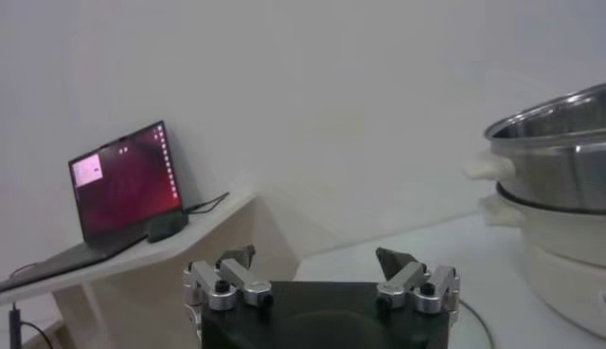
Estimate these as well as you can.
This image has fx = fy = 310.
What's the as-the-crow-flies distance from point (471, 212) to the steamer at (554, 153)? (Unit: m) 0.453 meters.
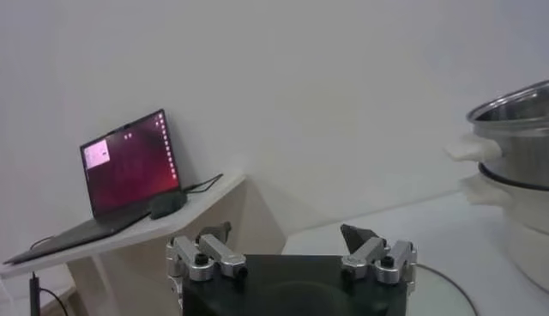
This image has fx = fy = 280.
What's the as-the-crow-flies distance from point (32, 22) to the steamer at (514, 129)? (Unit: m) 1.275 meters.
